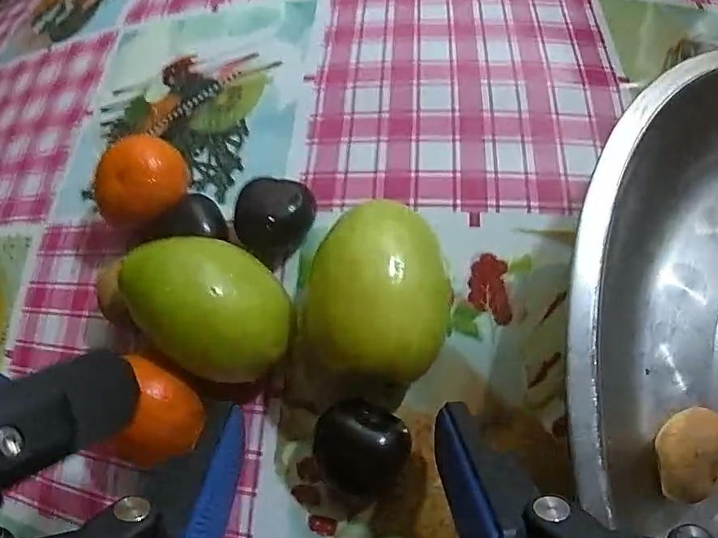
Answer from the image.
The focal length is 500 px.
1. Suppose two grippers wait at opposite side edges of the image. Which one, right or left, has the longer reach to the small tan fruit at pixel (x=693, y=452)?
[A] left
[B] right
[A] left
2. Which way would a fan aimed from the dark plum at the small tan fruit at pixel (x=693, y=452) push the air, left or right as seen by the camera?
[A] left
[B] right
[B] right
